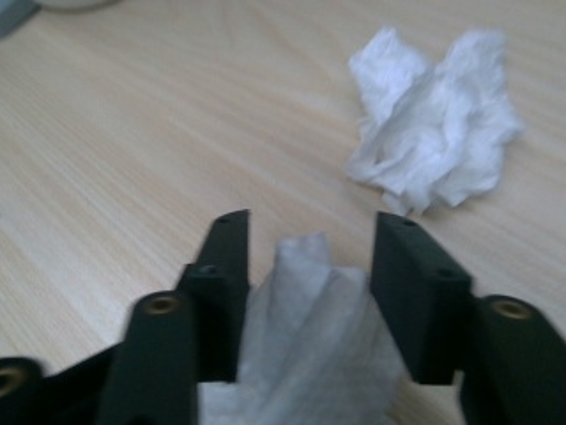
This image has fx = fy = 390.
Operator: Measure how far the spot at pixel column 301, row 204 and the crumpled white tissue at column 306, row 328 are from each other.
Robot: 5.9cm
Operator: How far is the crumpled white tissue at column 306, row 328 from where the picture was taken?
Robot: 9.2cm
Operator: How far away does the spot at pixel column 382, row 68 sit from the point where this was shot?
Robot: 11.8cm
Operator: Camera distance of the spot at pixel column 508, row 96?
Robot: 14.9cm
Operator: Which is at less depth: the spot at pixel column 370, row 22 or the spot at pixel column 301, row 204?
Robot: the spot at pixel column 301, row 204
Operator: I need to know: is the spot at pixel column 252, row 69 nearer the camera than the spot at pixel column 381, row 169 is?
Robot: no
Operator: the depth at the spot at pixel column 184, row 156?
Robot: 15.8cm
Operator: Let me check the distance from the spot at pixel column 382, row 68 to the spot at pixel column 252, row 69.
Robot: 7.3cm
